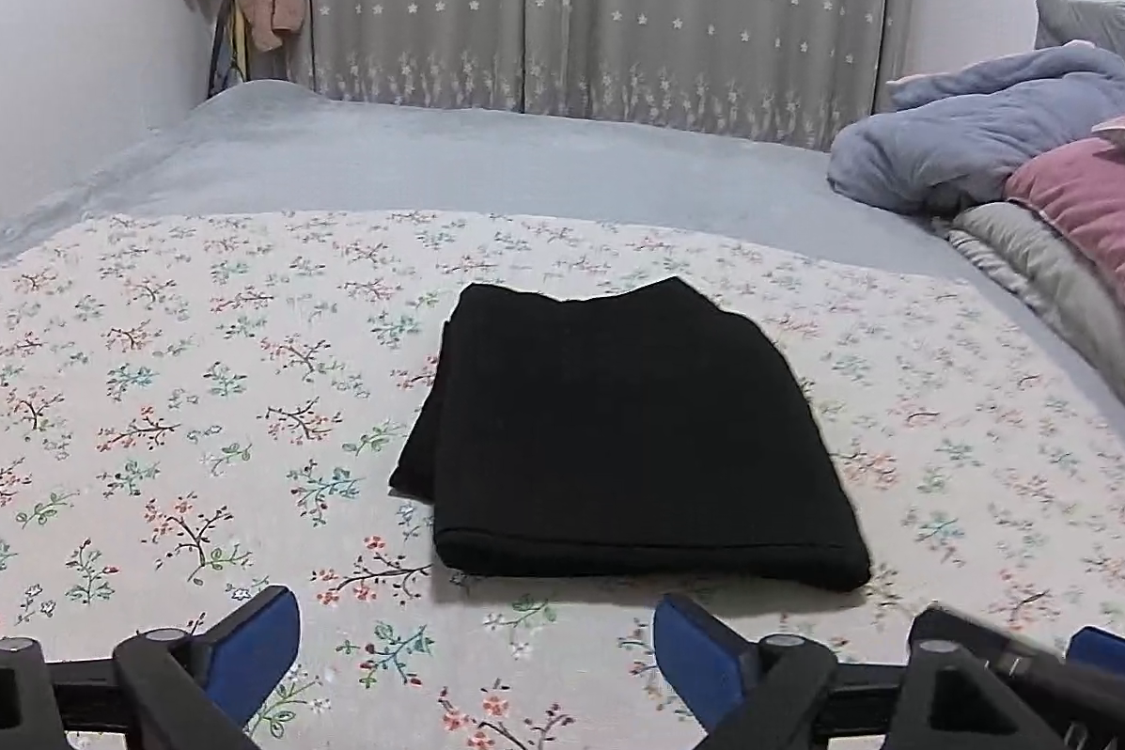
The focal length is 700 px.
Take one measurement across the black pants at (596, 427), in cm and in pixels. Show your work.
Actual size ≈ 24.7 cm
Edges: (417, 419), (822, 438)
Size in pixels = sqrt((822 - 417)^2 + (438 - 419)^2) = 405 px
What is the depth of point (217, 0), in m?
2.166
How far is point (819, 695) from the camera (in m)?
0.079
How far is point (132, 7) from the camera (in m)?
1.701
